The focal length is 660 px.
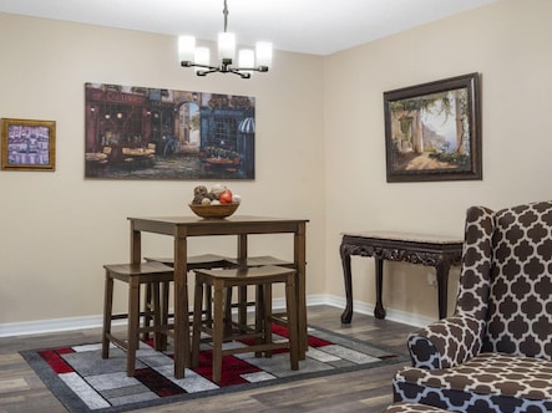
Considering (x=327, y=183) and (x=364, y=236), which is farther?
(x=327, y=183)

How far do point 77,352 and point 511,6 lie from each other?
3.57 meters

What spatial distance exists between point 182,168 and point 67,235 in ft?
3.37

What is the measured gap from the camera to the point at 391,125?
5205mm

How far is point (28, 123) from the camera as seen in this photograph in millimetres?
4776

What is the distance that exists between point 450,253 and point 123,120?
2.65 metres

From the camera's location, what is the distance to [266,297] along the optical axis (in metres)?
4.01

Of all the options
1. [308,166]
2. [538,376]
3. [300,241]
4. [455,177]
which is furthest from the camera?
[308,166]

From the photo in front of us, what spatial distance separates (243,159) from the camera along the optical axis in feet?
18.5

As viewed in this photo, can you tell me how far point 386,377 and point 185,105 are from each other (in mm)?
2809

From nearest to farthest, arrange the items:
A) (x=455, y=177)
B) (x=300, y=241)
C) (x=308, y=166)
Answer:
(x=300, y=241) → (x=455, y=177) → (x=308, y=166)

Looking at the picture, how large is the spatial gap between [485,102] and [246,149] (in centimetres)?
209

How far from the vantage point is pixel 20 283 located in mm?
4800

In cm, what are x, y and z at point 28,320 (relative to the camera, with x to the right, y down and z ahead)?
(-178, 82, 483)

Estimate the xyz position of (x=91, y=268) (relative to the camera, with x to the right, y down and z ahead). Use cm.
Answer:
(-140, 47, 506)

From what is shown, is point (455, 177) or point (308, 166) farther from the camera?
point (308, 166)

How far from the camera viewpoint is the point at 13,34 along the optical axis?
187 inches

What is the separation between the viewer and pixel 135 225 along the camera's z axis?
408 cm

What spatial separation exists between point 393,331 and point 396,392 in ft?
9.08

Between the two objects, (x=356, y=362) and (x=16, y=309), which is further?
(x=16, y=309)

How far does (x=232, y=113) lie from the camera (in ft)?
18.3

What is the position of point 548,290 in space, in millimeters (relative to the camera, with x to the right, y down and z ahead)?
(1018, 314, 2424)

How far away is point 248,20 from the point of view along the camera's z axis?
487 cm
